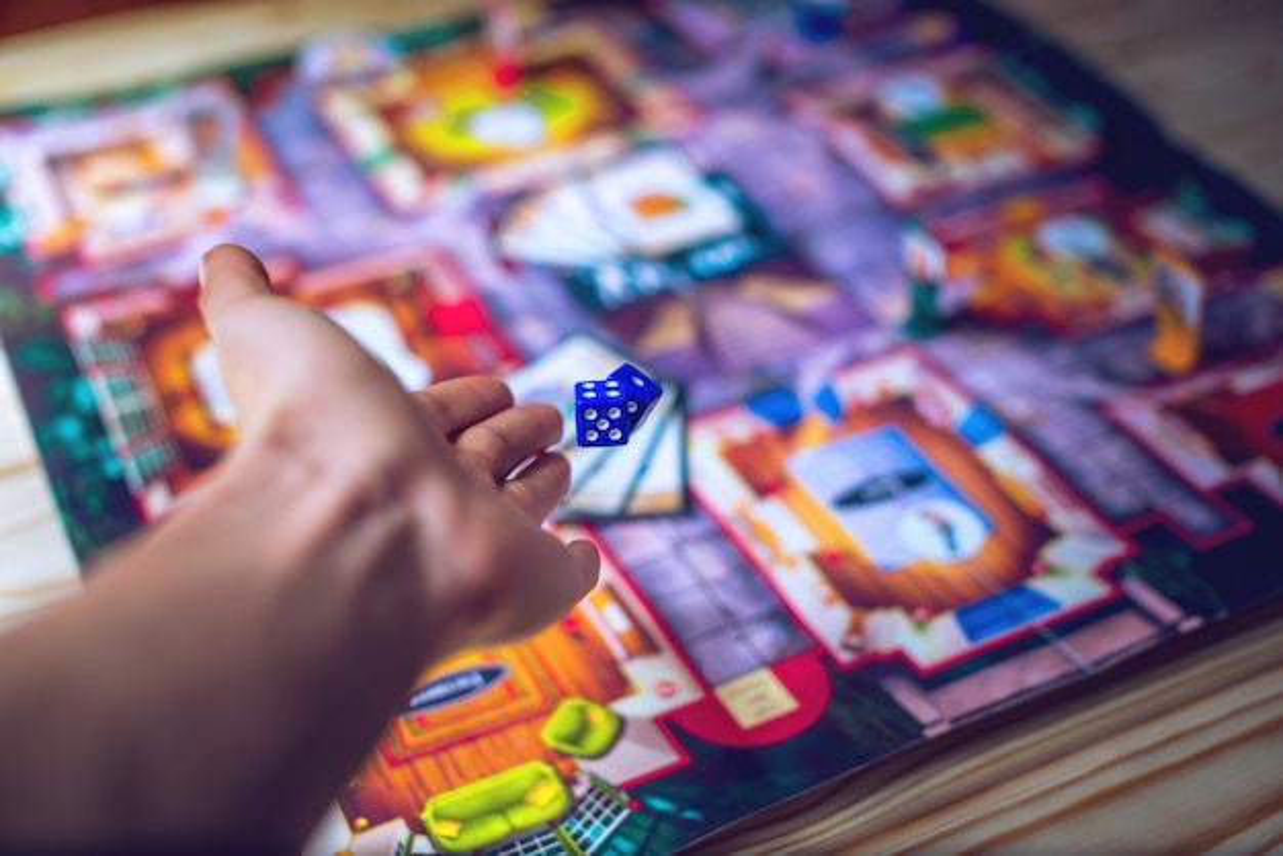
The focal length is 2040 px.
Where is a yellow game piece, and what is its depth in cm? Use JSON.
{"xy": [1177, 314], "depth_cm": 73.5}
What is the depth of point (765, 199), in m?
0.817
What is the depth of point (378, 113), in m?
0.860
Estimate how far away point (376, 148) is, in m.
0.841
